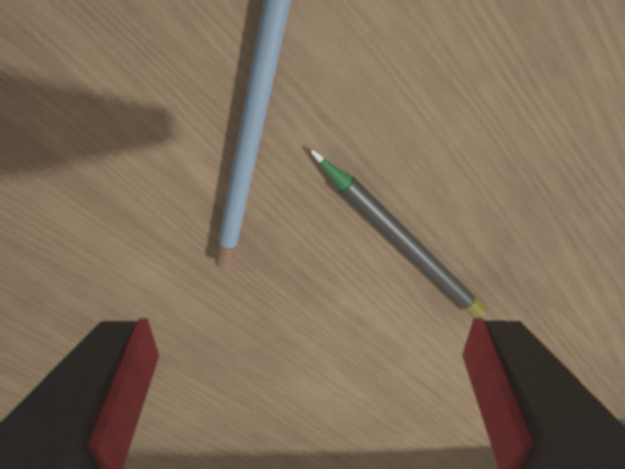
Tell me how far it is between the point at <315, 313> and the pen at <252, 125>. Report lengths in centimeters. No need to be exact. -> 10 cm.
i need the depth for the pen at <252, 125>
Report lengths in centimeters. No need to be exact. -> 16 cm.
The point at <386, 20> is how far from the camera (centimeters)? No need to be exact. -> 14 cm.
What's the straight distance from the point at <369, 332> over to the point at <293, 144> (centimeters)? No need to be exact. -> 11 cm.
Tell me whether the point at <315, 313> is closer to the camera than the point at <317, 156>. True or false? -> False.
Estimate the camera's range to the point at <369, 332>. Report lengths in centimeters. No need to be exact. -> 23 cm.
Depth reading at the point at <394, 43> (centimeters)? No need to be exact. -> 15 cm.
